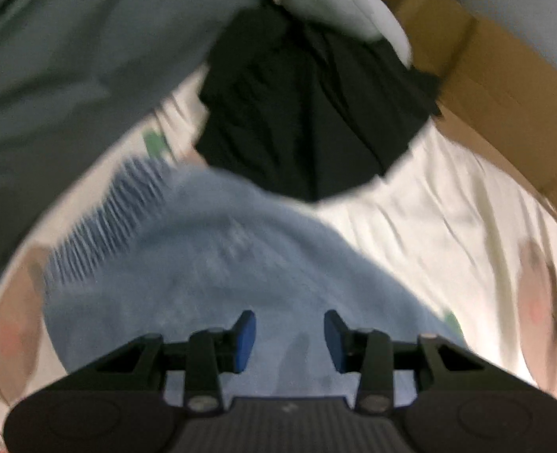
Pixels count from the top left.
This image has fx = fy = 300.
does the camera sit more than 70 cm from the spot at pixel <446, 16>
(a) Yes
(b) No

(b)

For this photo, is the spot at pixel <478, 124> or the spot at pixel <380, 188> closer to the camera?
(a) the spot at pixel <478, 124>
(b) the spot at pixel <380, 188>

(b)

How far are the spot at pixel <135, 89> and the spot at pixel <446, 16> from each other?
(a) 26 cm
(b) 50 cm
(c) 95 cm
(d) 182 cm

(b)

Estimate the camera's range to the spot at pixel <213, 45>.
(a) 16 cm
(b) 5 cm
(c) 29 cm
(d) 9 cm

(c)

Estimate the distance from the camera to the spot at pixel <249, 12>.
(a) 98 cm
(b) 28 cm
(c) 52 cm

(b)

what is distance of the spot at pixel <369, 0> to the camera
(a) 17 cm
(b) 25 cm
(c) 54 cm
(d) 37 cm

(b)

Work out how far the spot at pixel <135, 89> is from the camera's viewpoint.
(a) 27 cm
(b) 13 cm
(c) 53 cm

(a)

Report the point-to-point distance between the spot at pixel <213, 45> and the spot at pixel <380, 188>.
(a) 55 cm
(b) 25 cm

(b)

